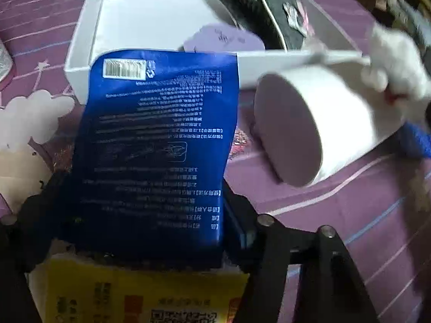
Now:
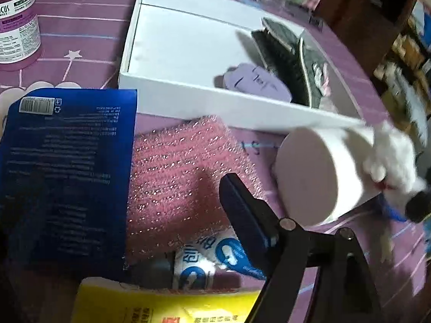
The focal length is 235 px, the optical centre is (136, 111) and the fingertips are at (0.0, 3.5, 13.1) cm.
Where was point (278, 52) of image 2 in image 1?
[245, 4]
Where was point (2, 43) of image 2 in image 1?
out of view
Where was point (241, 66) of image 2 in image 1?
[203, 29]
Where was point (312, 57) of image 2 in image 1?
out of view
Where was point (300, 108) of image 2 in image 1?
[273, 54]
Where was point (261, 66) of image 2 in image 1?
[230, 23]
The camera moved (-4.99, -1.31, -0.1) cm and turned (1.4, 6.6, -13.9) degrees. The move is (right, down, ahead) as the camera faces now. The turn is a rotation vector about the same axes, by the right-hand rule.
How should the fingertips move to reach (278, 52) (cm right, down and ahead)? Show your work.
In image 1: (245, 4)
Lens distortion: too large to triangulate
Depth ~ 23.1 cm
Right of the camera ~ 16.6 cm
Down from the camera ~ -6.9 cm
Offset = (right, down, depth) - fingertips = (16.6, -6.9, 23.1) - (0.0, 3.5, 13.1) = (16.6, -10.4, 10.0) cm
Between the fingers? no
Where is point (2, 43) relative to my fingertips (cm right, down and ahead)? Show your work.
In image 1: out of view, so can't triangulate
Depth ~ 17.5 cm
Right of the camera ~ -11.7 cm
Down from the camera ~ -6.0 cm
Offset = (right, down, depth) - fingertips = (-11.7, -6.0, 17.5) - (0.0, 3.5, 13.1) = (-11.7, -9.5, 4.4) cm
Between the fingers? no
